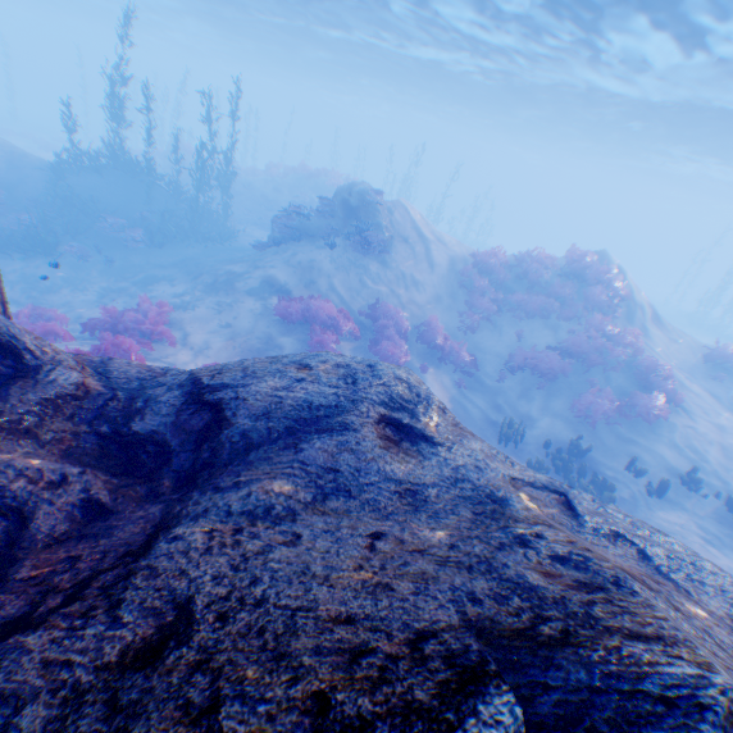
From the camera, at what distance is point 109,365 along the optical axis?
4.78 meters

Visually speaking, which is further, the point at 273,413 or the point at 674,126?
the point at 674,126

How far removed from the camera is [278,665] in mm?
1665

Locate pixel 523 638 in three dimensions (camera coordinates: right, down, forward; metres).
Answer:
(0.78, 1.36, 2.01)

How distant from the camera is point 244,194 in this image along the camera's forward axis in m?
29.2

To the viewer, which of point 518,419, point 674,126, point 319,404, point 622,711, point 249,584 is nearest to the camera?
point 622,711

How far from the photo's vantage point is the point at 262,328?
12793mm

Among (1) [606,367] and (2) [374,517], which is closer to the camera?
(2) [374,517]

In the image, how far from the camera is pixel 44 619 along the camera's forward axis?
2.18 m

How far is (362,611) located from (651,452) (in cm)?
1351

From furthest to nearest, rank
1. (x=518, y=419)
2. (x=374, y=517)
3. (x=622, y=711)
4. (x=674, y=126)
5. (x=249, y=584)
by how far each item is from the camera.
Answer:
(x=674, y=126) > (x=518, y=419) > (x=374, y=517) > (x=249, y=584) > (x=622, y=711)

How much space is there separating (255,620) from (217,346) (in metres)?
10.8

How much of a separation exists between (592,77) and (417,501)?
28984 millimetres

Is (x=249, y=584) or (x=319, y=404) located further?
(x=319, y=404)

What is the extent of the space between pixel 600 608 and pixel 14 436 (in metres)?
4.49

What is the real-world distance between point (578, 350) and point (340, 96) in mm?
59540

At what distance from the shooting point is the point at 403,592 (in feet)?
7.71

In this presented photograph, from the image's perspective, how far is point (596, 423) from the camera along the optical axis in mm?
13197

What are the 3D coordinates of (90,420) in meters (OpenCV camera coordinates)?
(-2.58, 0.52, 3.80)

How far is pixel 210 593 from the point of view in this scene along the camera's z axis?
224 centimetres

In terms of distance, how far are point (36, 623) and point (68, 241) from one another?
20486 mm

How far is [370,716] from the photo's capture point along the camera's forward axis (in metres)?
1.31

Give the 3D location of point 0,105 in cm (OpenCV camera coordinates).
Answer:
(-5131, -3641, 5806)
